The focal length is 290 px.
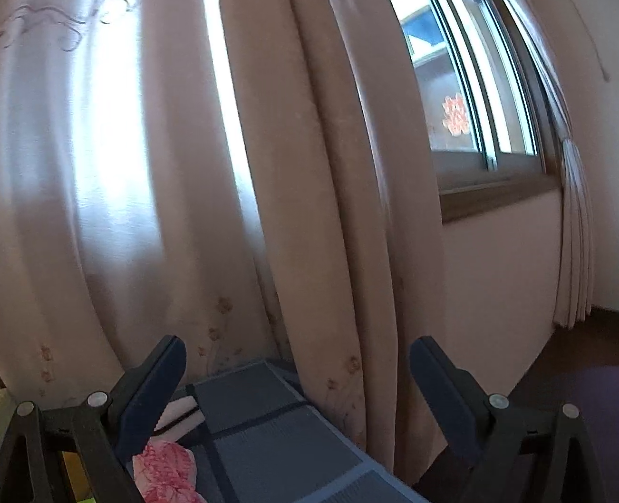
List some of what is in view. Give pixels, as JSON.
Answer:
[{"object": "window", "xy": [459, 71]}, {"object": "pink cloth", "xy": [169, 480]}, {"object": "purple seat", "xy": [602, 404]}]

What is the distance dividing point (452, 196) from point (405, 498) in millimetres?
510

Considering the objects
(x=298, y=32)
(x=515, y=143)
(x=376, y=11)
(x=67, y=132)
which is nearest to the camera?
(x=298, y=32)

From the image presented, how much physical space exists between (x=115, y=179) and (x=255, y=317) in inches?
8.73

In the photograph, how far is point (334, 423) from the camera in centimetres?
25.0

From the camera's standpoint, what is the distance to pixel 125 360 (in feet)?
0.892

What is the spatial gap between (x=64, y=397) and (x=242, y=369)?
9.49 inches

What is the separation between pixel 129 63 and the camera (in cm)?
22.4

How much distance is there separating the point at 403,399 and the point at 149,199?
1.288 ft

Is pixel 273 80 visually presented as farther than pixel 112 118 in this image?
No

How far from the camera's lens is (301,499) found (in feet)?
0.481

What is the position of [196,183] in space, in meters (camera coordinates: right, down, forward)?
(-0.113, -0.069, 0.274)

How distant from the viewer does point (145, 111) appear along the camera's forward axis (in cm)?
24.2

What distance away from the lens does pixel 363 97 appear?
0.881 ft

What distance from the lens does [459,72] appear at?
743mm

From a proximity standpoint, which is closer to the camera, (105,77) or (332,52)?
(332,52)

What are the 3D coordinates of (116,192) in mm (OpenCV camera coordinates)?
(-196, -61, 249)

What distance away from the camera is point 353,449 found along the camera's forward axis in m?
0.187
